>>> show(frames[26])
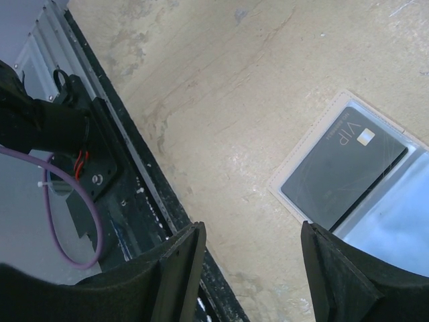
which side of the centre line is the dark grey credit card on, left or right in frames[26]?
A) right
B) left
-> A) right
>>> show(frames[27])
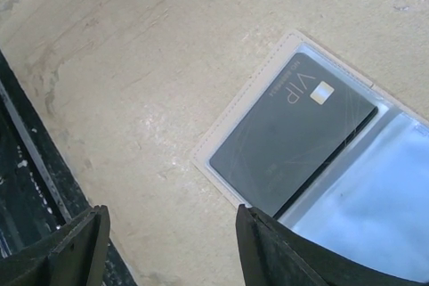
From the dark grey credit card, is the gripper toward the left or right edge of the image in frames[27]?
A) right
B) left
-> B) left
